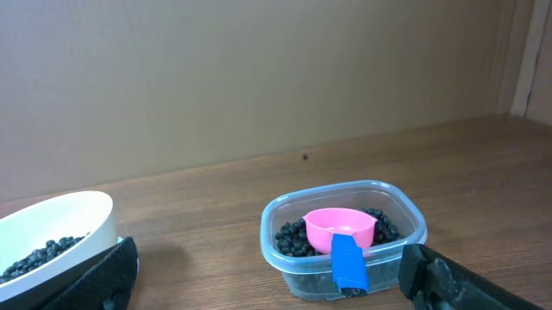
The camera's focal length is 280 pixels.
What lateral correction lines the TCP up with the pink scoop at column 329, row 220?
Right 6.2cm
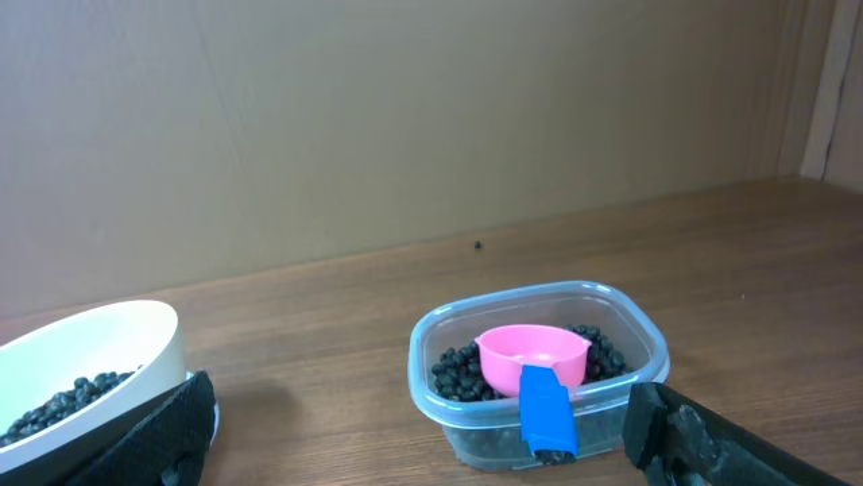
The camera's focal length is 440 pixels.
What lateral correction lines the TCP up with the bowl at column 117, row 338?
Left 27.6cm
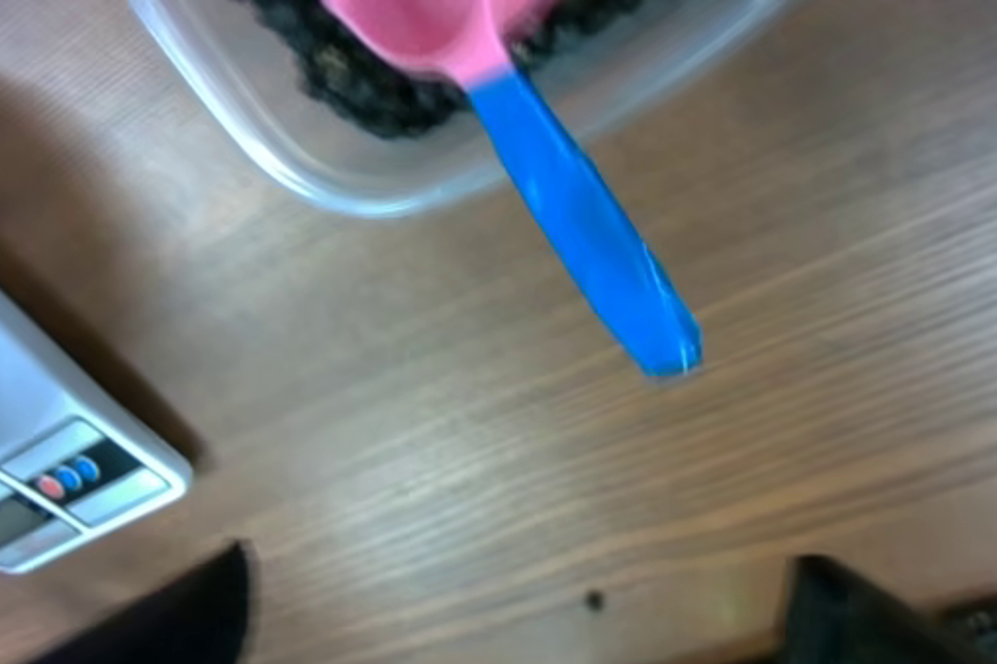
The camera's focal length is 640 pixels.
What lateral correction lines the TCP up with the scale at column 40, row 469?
Left 23.8cm
